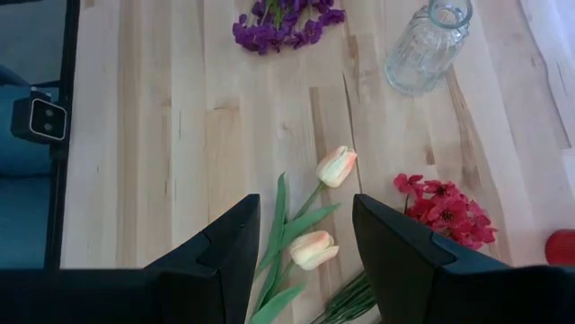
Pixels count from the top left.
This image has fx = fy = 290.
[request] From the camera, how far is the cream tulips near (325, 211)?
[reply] About 12.5 inches.
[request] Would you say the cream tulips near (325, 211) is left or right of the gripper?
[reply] Right, no doubt.
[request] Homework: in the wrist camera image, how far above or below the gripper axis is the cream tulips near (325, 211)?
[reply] You need 4.3 inches down.
